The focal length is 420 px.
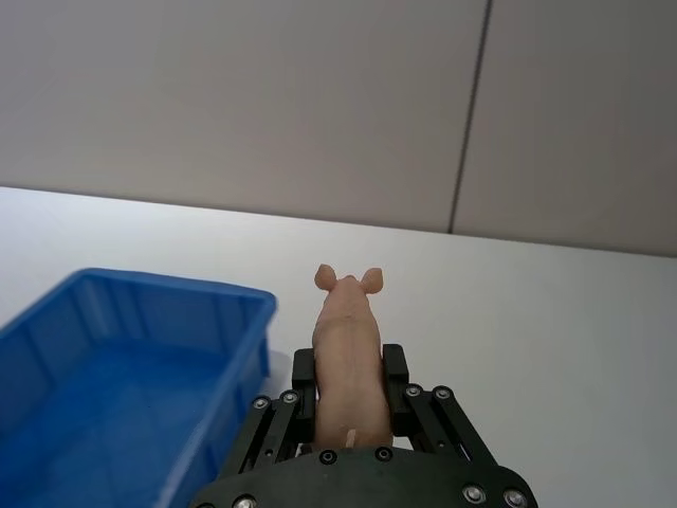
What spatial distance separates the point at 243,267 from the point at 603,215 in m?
0.446

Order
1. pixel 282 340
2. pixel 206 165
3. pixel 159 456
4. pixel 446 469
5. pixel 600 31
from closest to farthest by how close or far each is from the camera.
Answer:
1. pixel 446 469
2. pixel 159 456
3. pixel 282 340
4. pixel 600 31
5. pixel 206 165

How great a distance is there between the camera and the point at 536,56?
0.444 m

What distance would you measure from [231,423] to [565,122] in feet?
1.526

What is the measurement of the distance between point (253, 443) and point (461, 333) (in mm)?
311

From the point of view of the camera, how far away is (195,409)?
0.317 meters

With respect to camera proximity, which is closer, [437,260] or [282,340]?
[282,340]

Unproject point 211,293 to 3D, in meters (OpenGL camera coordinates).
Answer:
(-0.099, -0.031, -0.330)

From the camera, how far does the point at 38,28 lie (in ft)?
1.728

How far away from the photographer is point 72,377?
1.106ft

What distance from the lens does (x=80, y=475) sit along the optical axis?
0.271 m

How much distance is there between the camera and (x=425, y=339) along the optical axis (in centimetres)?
39.2

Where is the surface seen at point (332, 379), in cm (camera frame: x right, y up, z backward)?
(-0.1, -4.6, -15.2)

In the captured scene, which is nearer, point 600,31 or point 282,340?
point 282,340

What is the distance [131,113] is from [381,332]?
453 mm

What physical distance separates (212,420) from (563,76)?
0.477m

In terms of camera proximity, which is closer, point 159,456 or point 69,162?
point 159,456

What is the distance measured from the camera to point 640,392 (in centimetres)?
34.2

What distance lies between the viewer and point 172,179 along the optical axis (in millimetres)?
609

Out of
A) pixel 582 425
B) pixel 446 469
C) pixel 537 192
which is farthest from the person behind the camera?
pixel 537 192

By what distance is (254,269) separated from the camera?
18.99 inches

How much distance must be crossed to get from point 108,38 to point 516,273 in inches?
22.85

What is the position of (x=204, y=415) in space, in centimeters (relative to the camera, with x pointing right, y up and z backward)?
(-7.4, -9.1, -23.3)
